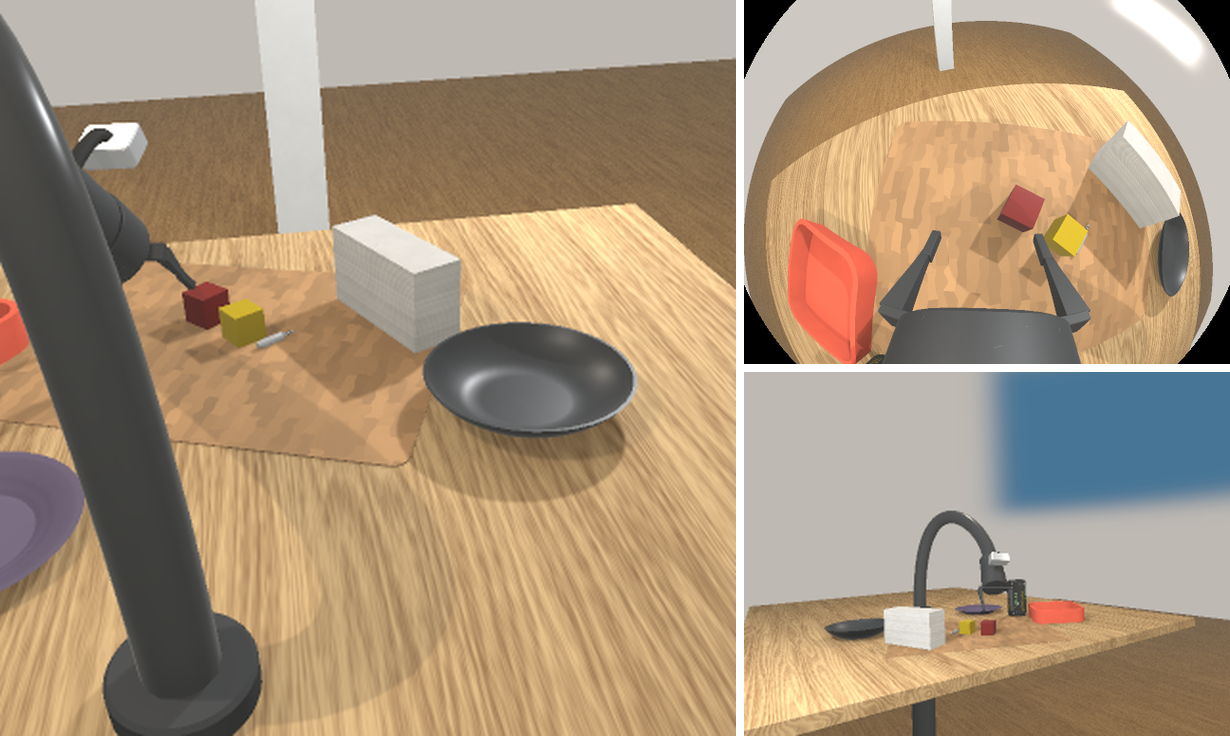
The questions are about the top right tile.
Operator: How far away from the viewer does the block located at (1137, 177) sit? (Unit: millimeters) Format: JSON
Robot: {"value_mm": 158}
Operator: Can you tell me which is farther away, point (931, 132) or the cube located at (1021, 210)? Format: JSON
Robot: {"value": "point (931, 132)"}
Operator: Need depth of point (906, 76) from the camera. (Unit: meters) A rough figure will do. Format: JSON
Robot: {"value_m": 1.45}
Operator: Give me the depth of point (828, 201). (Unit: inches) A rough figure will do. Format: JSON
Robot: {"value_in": 7}
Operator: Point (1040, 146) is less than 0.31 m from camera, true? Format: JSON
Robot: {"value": true}
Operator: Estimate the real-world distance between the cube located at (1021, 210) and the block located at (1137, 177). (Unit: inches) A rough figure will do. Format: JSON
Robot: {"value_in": 7}
